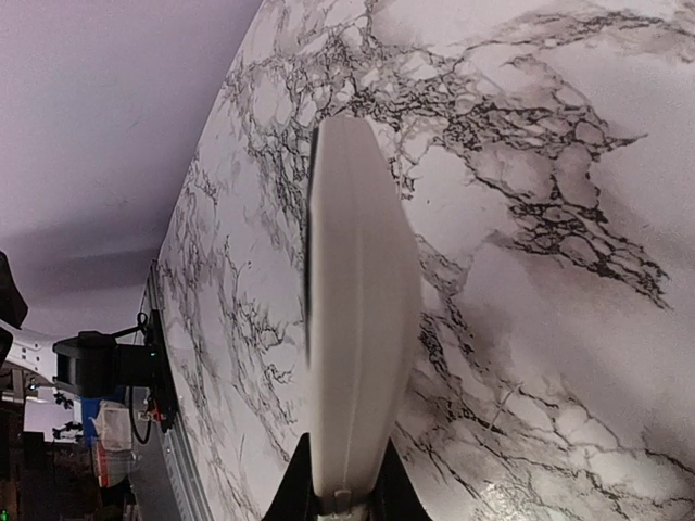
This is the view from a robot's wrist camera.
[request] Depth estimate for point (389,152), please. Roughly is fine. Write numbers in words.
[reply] Twenty centimetres
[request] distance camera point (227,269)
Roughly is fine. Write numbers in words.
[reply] Thirty-four centimetres
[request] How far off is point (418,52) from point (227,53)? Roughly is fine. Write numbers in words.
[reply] Forty-three centimetres
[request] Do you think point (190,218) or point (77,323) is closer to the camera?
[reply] Point (190,218)
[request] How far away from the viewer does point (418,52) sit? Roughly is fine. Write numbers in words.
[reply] Nineteen centimetres
